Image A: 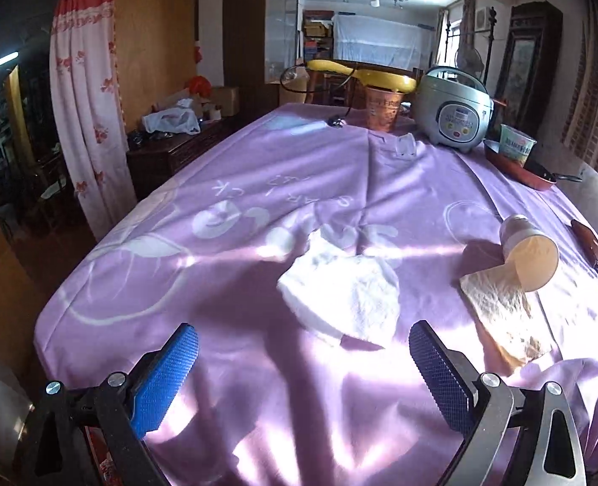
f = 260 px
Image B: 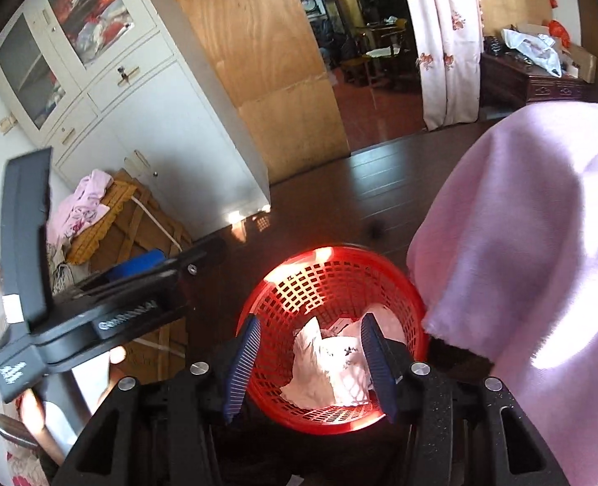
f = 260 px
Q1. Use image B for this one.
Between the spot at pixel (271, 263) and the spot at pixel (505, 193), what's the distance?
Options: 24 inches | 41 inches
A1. 41 inches

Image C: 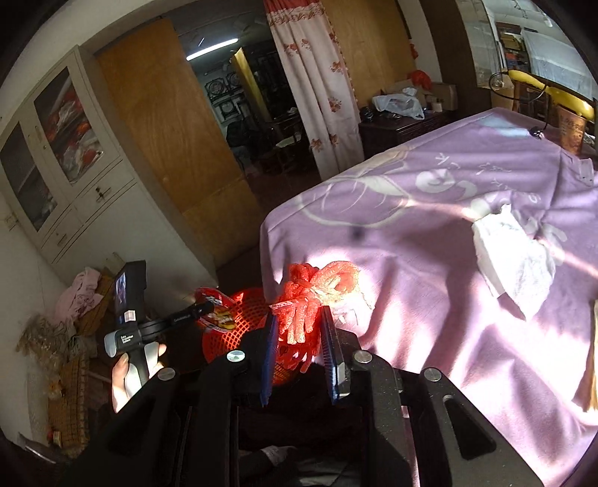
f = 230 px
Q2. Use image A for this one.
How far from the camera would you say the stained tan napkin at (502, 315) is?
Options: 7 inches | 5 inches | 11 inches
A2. 7 inches

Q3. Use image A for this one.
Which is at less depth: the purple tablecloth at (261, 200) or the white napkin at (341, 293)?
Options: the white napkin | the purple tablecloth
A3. the white napkin

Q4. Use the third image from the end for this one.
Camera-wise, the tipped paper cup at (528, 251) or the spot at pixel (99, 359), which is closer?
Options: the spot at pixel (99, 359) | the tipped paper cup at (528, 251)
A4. the spot at pixel (99, 359)

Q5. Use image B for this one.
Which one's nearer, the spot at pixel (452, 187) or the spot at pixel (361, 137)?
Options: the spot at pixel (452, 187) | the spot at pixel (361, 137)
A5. the spot at pixel (452, 187)

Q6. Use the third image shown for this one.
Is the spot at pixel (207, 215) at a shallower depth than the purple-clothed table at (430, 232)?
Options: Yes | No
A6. No

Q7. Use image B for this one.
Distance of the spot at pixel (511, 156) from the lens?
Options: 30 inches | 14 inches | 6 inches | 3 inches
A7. 3 inches

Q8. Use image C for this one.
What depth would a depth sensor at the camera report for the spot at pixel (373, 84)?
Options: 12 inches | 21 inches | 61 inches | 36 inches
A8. 61 inches

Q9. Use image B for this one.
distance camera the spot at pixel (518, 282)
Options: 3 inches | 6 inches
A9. 3 inches

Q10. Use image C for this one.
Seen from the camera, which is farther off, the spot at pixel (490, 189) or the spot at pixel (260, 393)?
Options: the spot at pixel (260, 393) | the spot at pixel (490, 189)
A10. the spot at pixel (490, 189)

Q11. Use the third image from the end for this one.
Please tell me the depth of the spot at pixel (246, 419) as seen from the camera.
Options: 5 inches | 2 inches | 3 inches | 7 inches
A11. 5 inches

